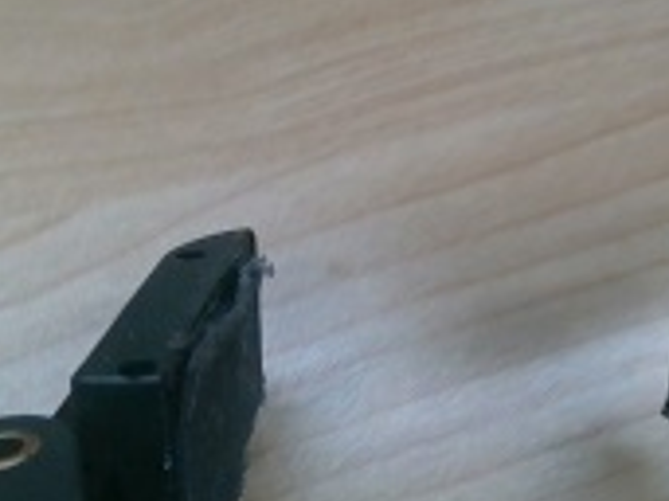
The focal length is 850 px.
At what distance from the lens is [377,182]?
134 millimetres

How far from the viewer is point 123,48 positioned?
148 millimetres

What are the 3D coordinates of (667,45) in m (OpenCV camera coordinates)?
(0.060, -0.037, 0.149)

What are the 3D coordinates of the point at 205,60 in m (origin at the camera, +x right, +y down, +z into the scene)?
(-0.022, -0.032, 0.147)

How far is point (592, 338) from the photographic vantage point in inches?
4.71

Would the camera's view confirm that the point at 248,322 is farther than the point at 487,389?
No

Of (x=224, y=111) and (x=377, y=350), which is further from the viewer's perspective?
(x=224, y=111)

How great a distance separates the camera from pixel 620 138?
0.138 m

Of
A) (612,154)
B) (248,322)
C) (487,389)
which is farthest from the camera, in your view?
(612,154)

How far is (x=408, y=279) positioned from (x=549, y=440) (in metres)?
0.030

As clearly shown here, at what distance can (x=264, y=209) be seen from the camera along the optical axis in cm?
13.2

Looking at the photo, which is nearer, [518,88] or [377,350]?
[377,350]

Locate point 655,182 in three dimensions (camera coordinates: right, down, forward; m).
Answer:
(0.052, -0.011, 0.134)

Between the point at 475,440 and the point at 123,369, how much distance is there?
5.7 cm

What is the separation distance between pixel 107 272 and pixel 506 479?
0.064m

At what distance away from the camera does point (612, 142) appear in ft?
0.453

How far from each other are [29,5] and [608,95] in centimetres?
10.3

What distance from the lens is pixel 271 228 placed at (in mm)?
130

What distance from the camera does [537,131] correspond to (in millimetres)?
139

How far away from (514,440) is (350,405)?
0.023 m

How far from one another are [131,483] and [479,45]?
0.345 ft

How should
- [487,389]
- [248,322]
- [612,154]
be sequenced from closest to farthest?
[248,322], [487,389], [612,154]

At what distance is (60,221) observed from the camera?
0.428ft
